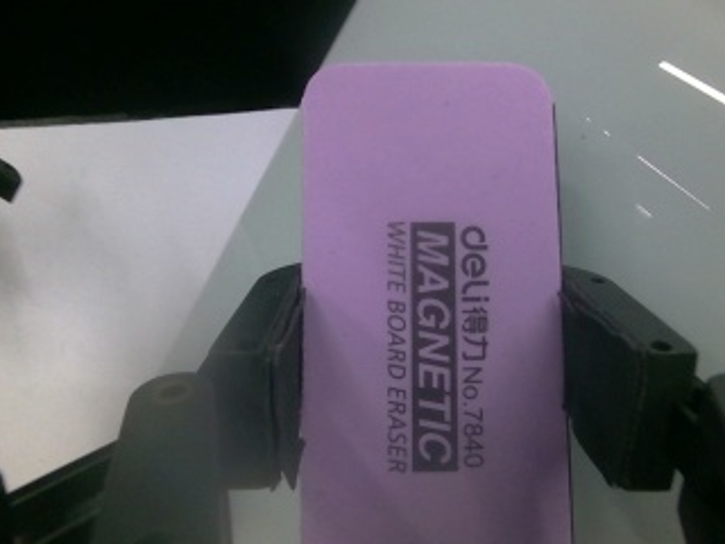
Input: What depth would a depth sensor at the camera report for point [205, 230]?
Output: Close to 40.3 cm.
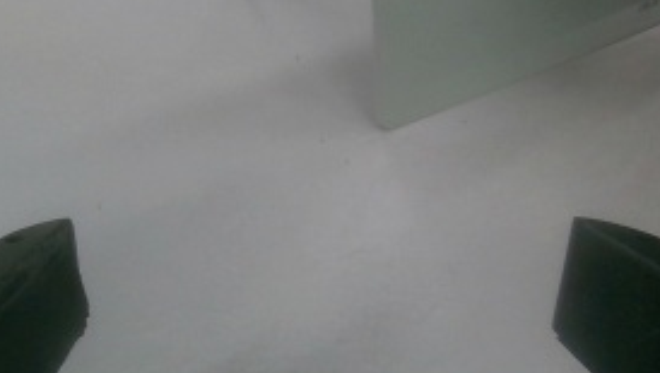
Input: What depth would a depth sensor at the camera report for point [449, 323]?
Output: Close to 16.0 cm.
